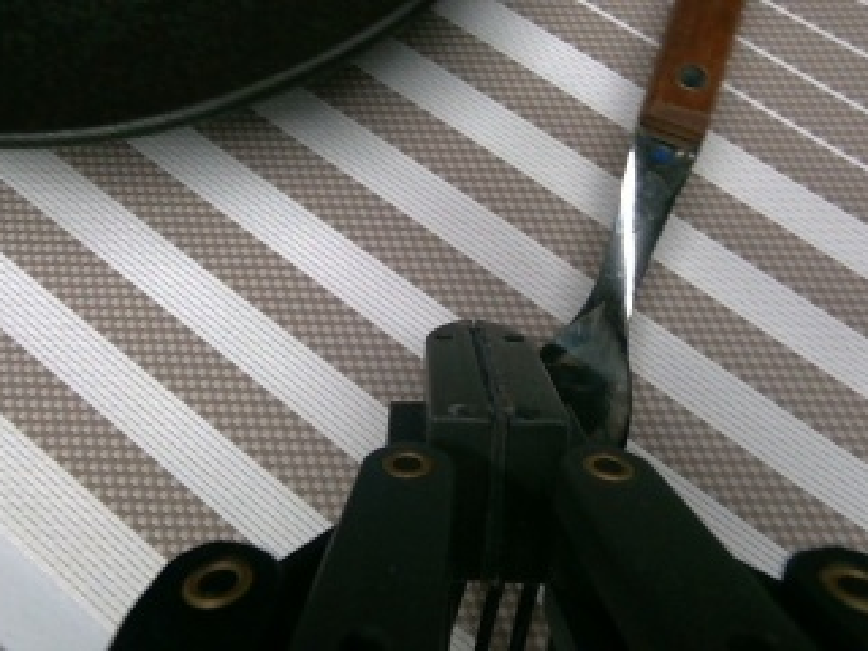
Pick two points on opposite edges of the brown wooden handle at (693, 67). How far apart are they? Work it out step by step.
Real size ≈ 1.4 cm
Opposite edges: (657, 57), (722, 76)
Size in pixels = √((722 - 657)² + (76 - 57)²) = 68 px
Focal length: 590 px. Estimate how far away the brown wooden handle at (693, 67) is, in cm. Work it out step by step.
Depth = focal length · real size / size in pixels = 590 · 1.4 / 68 = 12.1 cm
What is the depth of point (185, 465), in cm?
11.0
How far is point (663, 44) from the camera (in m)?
0.13
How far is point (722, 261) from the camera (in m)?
0.12
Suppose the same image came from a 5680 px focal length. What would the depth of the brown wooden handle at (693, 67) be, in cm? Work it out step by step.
Depth = focal length · real size / size in pixels = 5680 · 1.4 / 68 = 116.9 cm
